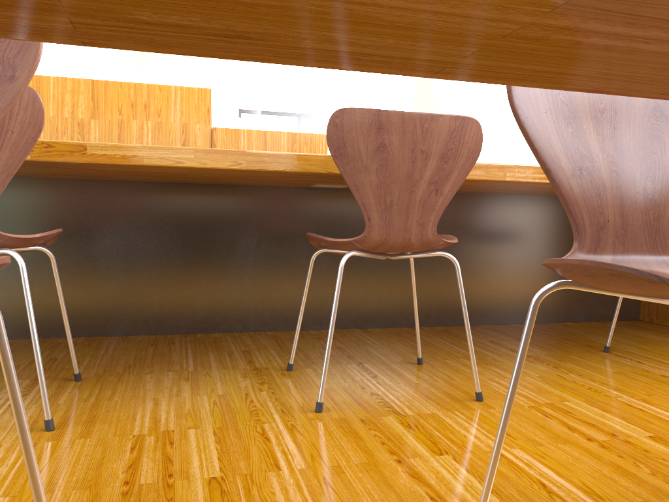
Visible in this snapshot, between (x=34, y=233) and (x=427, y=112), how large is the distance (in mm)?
1764

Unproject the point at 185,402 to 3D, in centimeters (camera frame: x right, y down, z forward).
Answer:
(-35, 36, 137)

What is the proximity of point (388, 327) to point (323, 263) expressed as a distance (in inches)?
15.0

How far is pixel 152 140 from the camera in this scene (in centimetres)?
230

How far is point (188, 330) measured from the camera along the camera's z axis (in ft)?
7.04

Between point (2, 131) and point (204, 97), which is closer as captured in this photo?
point (2, 131)

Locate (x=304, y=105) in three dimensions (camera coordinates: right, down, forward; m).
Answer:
(-0.37, -1.75, 6.99)

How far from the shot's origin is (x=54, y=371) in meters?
1.61

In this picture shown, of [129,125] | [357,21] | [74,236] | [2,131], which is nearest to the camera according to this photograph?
[357,21]

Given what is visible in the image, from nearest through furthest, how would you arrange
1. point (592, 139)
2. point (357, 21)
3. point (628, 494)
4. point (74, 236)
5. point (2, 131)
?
point (357, 21), point (592, 139), point (628, 494), point (2, 131), point (74, 236)

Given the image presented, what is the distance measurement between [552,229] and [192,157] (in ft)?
5.63

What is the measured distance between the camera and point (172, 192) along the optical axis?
82.7 inches

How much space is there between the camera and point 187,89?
2.32 m

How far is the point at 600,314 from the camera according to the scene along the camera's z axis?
2622 mm

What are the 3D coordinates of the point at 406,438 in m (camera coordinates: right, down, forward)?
(0.14, 0.38, 1.17)

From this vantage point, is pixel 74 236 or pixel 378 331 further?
pixel 378 331

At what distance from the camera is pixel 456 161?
1.39 metres

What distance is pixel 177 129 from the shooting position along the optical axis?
2317mm

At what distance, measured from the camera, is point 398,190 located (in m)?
1.36

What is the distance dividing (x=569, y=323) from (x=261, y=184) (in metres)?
1.49

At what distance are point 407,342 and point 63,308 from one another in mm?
1144

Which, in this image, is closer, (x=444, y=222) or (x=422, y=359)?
(x=422, y=359)

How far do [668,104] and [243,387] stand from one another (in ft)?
3.68
